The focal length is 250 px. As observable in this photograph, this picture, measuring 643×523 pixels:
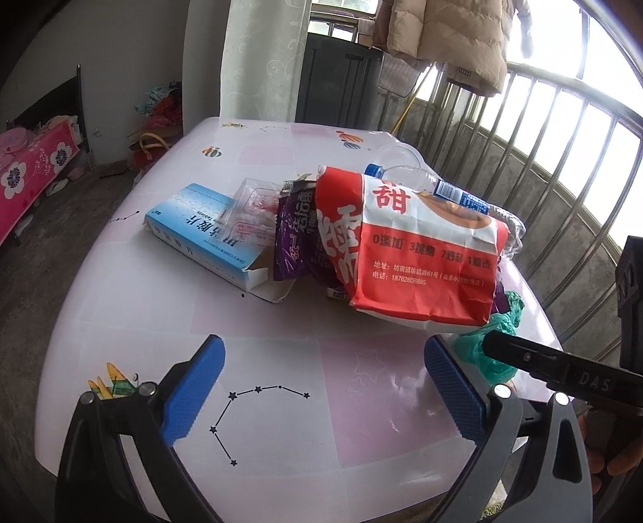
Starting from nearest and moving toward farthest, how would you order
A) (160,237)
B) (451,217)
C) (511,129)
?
(451,217)
(160,237)
(511,129)

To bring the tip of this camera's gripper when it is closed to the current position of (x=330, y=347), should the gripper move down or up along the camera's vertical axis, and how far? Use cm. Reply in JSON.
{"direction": "down", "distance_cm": 2.2}

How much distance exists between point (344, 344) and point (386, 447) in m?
0.083

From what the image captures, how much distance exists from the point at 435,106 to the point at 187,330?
1871mm

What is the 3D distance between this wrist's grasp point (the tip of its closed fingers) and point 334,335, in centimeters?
5.5

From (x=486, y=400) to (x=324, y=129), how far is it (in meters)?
0.671

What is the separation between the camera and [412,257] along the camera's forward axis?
0.483 ft

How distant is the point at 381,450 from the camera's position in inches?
4.96

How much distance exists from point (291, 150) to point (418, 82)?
50.79 inches

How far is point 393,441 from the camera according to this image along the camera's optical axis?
0.130m

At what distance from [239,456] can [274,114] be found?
0.997m

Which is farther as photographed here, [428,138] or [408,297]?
[428,138]

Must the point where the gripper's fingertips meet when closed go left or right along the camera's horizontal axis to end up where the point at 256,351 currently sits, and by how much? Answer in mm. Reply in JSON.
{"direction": "left", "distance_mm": 45}

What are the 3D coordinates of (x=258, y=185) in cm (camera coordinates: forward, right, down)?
(21.7, -5.9, -7.9)

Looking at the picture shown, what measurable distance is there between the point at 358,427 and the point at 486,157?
4.411ft

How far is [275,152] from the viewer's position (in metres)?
0.410

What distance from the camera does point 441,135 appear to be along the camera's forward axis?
1.299 meters

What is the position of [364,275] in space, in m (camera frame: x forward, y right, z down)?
(0.143, 0.025, 0.003)

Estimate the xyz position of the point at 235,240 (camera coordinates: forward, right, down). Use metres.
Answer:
(0.189, -0.068, -0.024)

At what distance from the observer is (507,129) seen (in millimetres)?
769

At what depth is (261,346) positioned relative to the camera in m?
0.166

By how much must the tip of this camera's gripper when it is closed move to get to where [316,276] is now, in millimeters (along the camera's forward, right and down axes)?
(42, -3, -30)

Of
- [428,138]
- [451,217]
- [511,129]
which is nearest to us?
[451,217]

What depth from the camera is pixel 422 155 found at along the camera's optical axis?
1516 mm

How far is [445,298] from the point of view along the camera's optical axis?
15.0 cm

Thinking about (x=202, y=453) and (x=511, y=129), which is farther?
(x=511, y=129)
